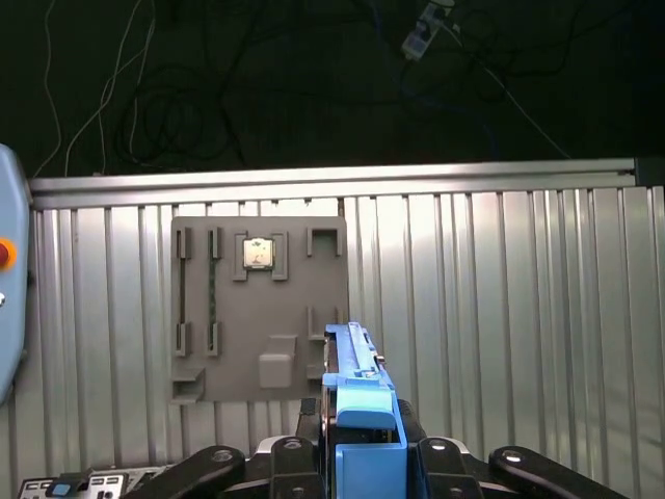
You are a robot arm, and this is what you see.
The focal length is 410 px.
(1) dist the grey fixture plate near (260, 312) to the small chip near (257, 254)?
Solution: Around 6.9 cm, point to point.
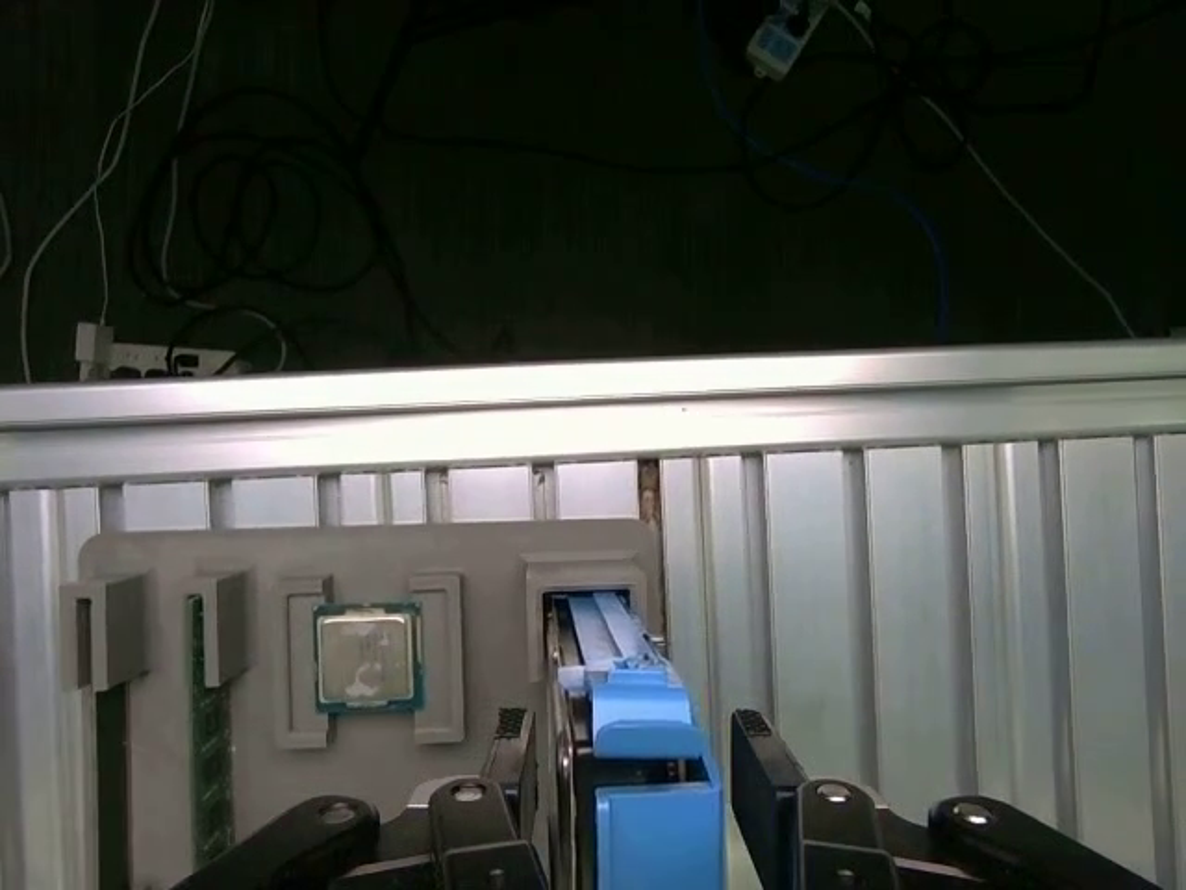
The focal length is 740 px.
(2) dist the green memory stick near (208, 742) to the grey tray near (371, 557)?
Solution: Around 8.0 cm, point to point.
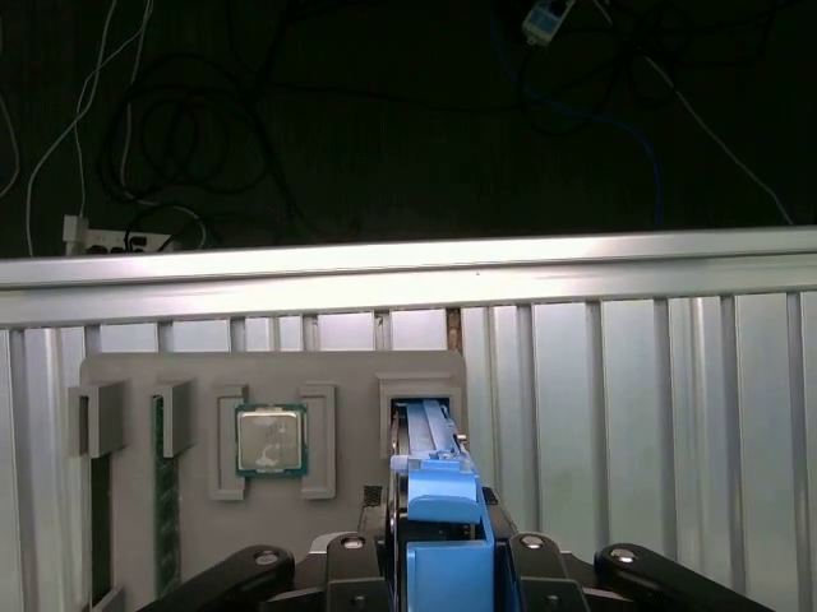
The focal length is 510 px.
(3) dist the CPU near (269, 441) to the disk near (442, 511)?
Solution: Around 15.7 cm, point to point.
